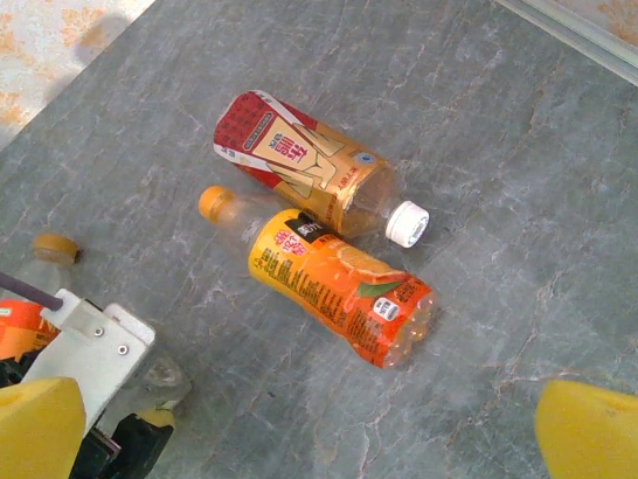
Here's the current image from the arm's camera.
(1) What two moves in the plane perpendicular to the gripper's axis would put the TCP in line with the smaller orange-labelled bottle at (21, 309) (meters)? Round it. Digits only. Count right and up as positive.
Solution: [-0.25, -0.17]
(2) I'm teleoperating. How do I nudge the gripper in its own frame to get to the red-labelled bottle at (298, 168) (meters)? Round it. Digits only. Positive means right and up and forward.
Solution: [-0.01, -0.03, 0.25]
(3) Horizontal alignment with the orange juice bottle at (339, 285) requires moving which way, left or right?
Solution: right
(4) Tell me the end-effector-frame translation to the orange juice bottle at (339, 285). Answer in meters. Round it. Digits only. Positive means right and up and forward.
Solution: [0.02, -0.09, 0.18]
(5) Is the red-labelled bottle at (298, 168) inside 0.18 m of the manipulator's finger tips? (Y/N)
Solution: N.
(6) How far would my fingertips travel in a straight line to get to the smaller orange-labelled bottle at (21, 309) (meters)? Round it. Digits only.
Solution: 0.40
